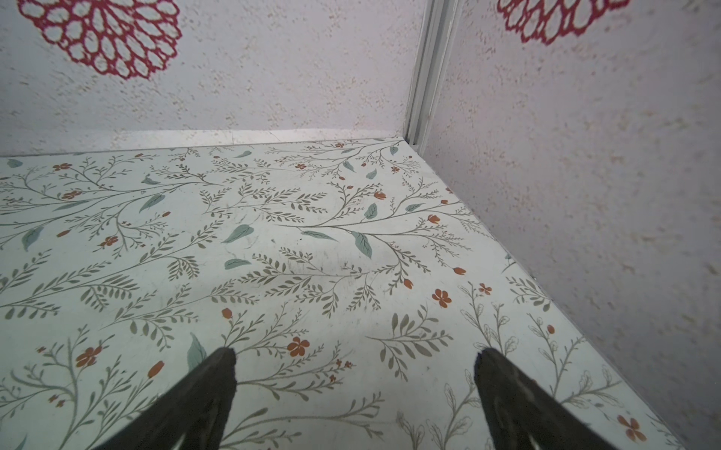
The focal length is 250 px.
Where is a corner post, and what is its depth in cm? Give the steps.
Pixel: (427, 78)
Endpoints: (413, 71), (444, 79)
Span in pixels = sqrt((444 - 413)^2 + (79 - 71)^2) = 32 px
Actual span ≈ 5.8 cm
Depth = focal length * actual span / span in pixels = 250 * 5.8 / 32 = 45.3 cm
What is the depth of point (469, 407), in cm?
16.9
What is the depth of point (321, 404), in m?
0.163
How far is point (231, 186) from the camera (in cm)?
32.7
